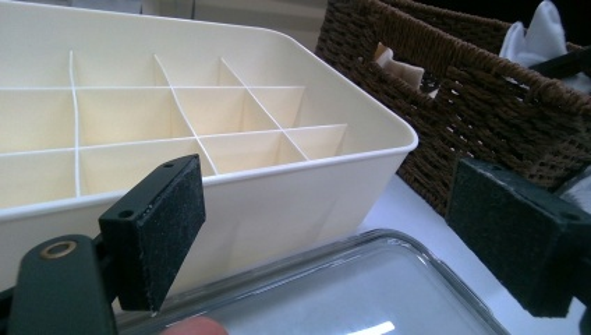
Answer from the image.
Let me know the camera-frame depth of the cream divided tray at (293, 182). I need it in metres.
~0.134 m.
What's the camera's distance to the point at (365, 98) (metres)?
~0.211 m.
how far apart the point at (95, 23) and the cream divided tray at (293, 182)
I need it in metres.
~0.204 m.
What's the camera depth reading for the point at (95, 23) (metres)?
~0.221 m.
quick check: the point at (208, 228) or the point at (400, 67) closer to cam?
The point at (208, 228).
